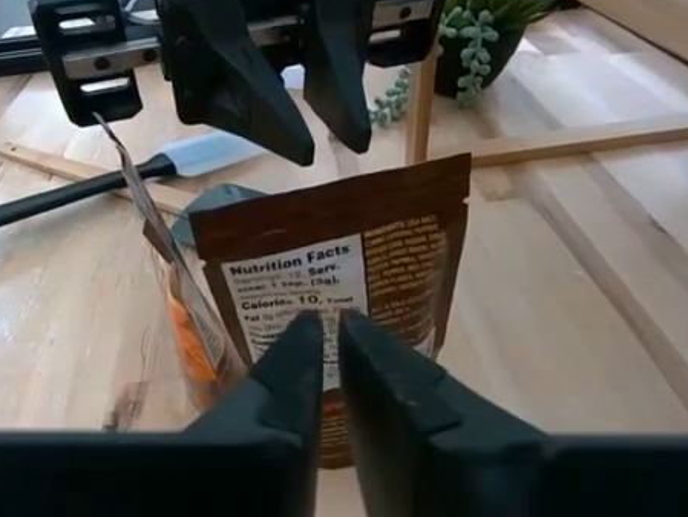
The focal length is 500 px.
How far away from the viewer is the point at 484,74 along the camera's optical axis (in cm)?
40.0

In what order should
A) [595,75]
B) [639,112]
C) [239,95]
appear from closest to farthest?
[239,95], [639,112], [595,75]

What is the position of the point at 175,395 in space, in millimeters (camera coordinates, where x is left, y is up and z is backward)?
(80, -65, -230)

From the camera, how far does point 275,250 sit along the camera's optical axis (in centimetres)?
13.4

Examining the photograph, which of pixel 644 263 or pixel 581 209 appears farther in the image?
pixel 581 209

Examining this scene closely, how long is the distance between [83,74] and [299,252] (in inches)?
5.25

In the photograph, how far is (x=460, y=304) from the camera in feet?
0.875

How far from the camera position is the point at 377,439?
0.264 ft

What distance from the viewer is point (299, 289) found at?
142 mm

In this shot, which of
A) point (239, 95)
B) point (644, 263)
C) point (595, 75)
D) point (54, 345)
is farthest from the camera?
point (595, 75)

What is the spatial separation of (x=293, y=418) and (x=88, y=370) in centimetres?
21.8

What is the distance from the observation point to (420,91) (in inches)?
12.53

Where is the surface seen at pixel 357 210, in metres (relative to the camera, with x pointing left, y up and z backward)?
(-0.003, 0.013, -0.134)

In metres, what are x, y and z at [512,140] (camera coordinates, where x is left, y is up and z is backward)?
(-0.118, 0.084, -0.369)

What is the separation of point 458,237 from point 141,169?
27.3 centimetres

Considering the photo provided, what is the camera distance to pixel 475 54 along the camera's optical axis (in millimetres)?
391

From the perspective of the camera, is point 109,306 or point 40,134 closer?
point 109,306

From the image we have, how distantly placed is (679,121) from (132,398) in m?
0.408

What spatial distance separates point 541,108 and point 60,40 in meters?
0.358

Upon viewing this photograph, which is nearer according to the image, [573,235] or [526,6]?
[573,235]

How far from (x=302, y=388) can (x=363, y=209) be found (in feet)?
0.239

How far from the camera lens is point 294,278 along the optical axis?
0.458 feet

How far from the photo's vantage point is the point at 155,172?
0.351 m
